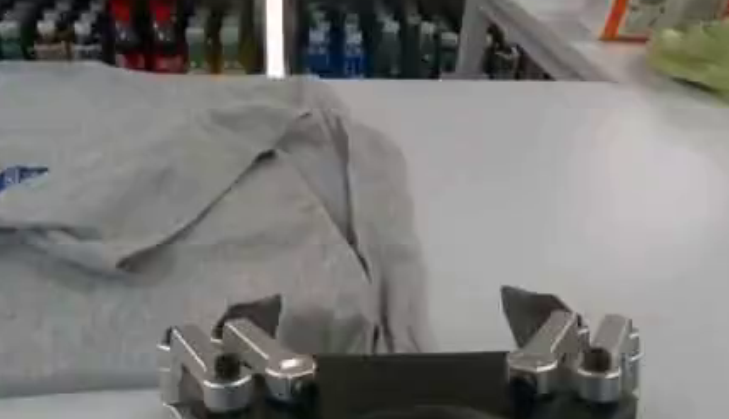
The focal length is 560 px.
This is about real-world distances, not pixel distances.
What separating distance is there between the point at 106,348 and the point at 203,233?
81 millimetres

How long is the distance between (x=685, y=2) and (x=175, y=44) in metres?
0.936

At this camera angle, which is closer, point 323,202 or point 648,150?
point 323,202

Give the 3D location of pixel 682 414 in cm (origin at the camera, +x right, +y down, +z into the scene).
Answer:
(13.1, 8.4, 22.9)

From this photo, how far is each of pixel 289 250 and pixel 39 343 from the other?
0.379 ft

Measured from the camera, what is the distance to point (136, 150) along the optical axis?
35.7cm

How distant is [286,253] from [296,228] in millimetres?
22

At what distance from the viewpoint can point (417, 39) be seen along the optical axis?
1216 mm

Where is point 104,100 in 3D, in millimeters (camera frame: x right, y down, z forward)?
(-186, -78, 404)

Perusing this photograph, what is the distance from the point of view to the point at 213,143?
1.212ft

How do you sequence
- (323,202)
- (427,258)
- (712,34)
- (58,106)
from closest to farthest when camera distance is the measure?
(427,258)
(323,202)
(58,106)
(712,34)

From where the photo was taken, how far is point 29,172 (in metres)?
0.330

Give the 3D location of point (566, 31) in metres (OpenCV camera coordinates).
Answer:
(0.241, -0.212, 0.652)

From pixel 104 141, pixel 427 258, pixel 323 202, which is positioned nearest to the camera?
pixel 427 258

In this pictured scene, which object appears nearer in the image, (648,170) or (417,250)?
(417,250)

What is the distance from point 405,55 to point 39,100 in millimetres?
938

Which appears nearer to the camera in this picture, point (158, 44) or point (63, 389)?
point (63, 389)

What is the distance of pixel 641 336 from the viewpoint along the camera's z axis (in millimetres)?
262

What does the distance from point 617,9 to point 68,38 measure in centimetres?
105.2

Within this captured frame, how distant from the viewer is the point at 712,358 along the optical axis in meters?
0.255

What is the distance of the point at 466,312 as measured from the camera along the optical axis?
0.878 ft

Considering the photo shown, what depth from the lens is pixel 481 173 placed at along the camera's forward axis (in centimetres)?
37.1

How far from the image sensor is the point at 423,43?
1.219m
